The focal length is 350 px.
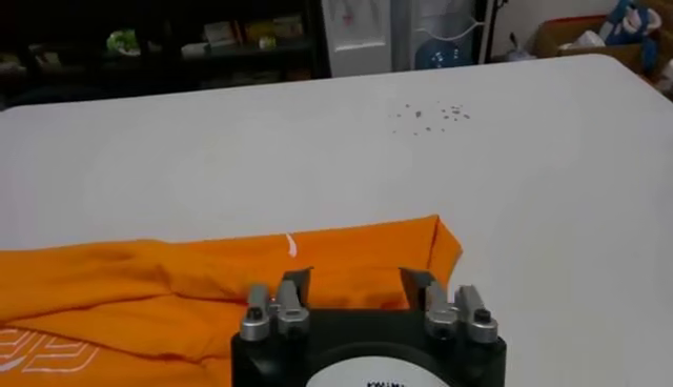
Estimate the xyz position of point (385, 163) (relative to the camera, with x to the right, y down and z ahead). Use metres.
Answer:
(0.058, -0.041, 0.447)

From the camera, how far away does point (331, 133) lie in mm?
514

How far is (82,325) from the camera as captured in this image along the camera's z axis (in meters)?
0.319

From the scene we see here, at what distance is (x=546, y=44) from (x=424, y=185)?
1.813 m

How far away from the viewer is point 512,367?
10.09 inches

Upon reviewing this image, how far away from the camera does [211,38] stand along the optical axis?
1827 millimetres

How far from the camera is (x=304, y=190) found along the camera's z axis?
0.430 metres

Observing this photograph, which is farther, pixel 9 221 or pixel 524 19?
pixel 524 19

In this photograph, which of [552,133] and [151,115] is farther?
[151,115]

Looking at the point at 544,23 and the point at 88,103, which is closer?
the point at 88,103

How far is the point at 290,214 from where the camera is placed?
1.324ft

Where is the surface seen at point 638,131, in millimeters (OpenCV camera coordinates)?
(374, -79, 427)

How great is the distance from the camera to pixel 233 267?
33.9cm

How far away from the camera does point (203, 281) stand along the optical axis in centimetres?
32.5

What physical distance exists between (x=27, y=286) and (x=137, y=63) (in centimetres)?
164.1

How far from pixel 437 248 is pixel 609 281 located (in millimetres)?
145

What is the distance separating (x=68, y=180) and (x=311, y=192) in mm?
384
